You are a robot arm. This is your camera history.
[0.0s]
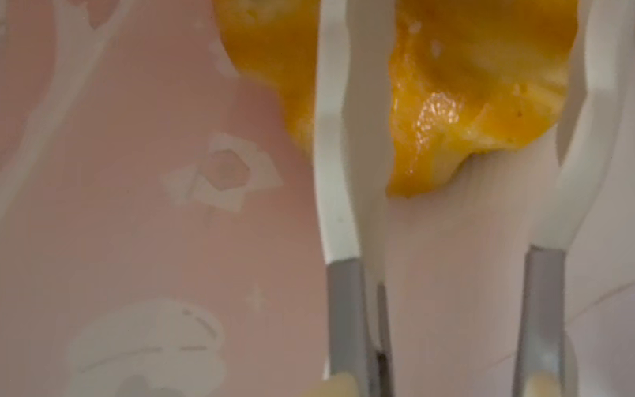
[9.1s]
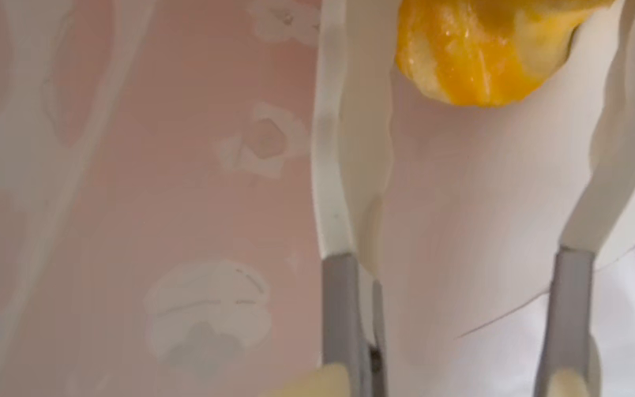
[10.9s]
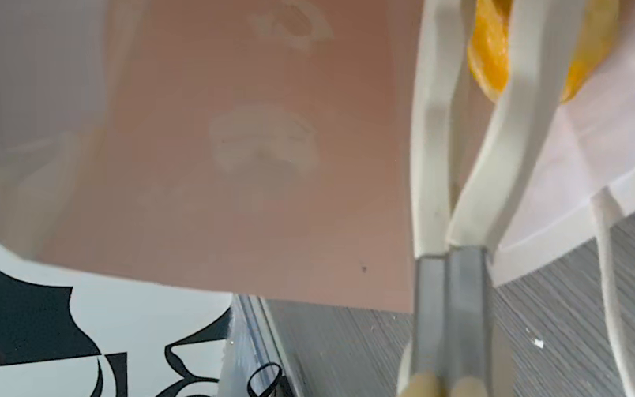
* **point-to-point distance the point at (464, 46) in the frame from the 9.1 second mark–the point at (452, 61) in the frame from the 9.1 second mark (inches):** 0.2
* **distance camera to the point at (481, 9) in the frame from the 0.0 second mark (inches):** 4.7
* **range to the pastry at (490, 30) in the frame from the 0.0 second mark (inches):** 4.7
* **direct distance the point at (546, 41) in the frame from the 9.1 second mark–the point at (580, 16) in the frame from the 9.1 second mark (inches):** 0.4
